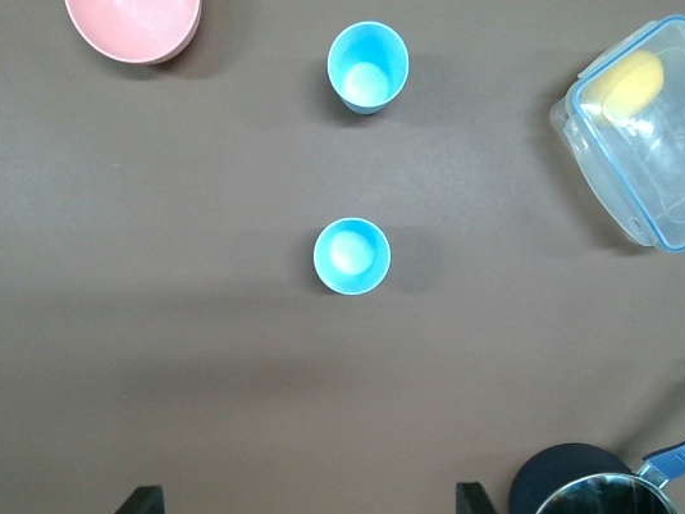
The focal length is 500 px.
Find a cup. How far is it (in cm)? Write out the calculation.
Pixel: (369, 60)
Edge pixels: (338, 94), (398, 34)
Apparent size = √((398 − 338)² + (94 − 34)²) = 85 px
True size ≈ 8.2 cm
Distance = focal length × true size ÷ apparent size = 500 × 8.2 ÷ 85 = 48.2 cm
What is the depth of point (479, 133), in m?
0.55
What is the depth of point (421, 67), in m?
0.54
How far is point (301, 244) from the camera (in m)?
0.58
